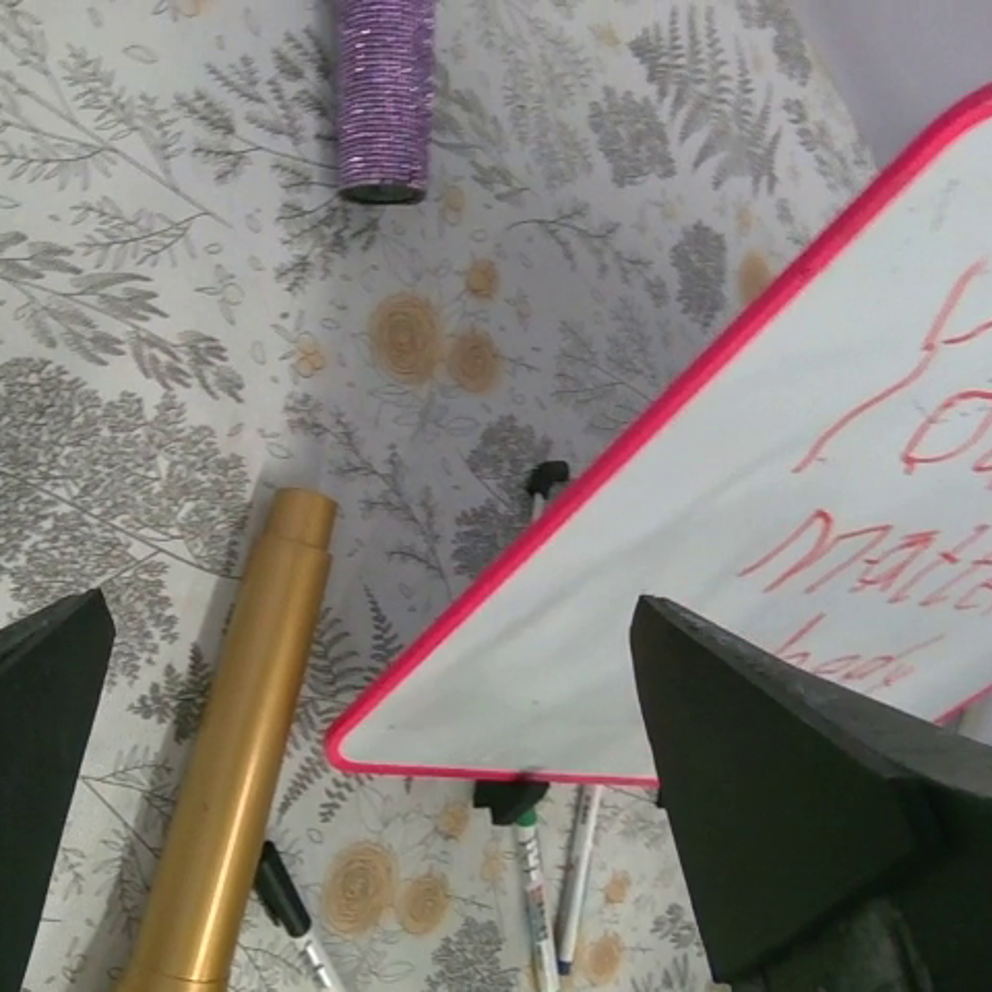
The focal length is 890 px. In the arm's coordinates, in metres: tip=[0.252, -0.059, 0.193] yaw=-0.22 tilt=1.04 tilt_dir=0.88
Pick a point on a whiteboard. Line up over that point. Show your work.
Whiteboard: pixel (738, 600)
Going straight down, the gripper lands at: (33, 560)
Offset right in the picture ≈ 0.226 m
Offset up in the picture ≈ -0.017 m
Picture right, in the arm's axes = (cos(yaw), sin(yaw)) = (cos(-0.22), sin(-0.22)) = (0.976, -0.218)
Picture up, in the arm's axes = (-sin(yaw), cos(yaw)) = (0.218, 0.976)
Move = offset right * picture right + offset up * picture up = 0.226 * (0.976, -0.218) + (-0.017) * (0.218, 0.976) = (0.217, -0.066) m
New position = tip + move = (0.252, -0.059) + (0.217, -0.066) = (0.469, -0.125) m
Distance to move = sqrt(0.217^2 + (-0.066)^2) = 0.227 m
Lined up before moving (within 0.02 m)? 0.227 >= 0.02, so no
